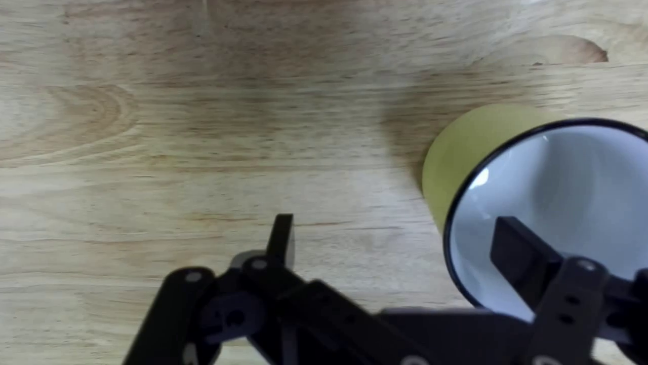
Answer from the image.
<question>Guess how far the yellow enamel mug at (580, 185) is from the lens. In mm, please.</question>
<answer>203 mm.</answer>
